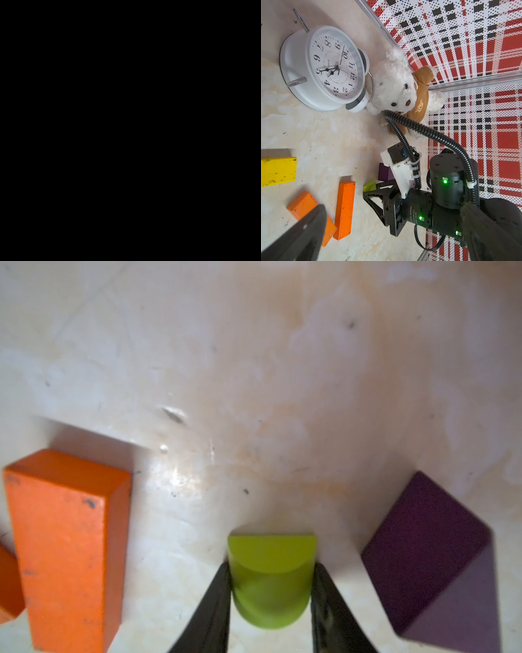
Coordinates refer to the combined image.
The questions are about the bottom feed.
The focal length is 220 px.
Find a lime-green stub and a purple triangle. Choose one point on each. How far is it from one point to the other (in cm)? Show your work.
Lime-green stub: pixel (271, 576), depth: about 8.0 cm
Purple triangle: pixel (429, 559), depth: about 6.7 cm
Offset in the image plane: about 4.9 cm
Depth offset = 8.0 - 6.7 = 1.3 cm
Total distance = sqrt(offset in the image plane^2 + depth offset^2) = sqrt(4.9^2 + 1.3^2) = 5.1 cm
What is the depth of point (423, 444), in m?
0.077
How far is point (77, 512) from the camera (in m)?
0.069
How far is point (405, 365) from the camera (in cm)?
6.7
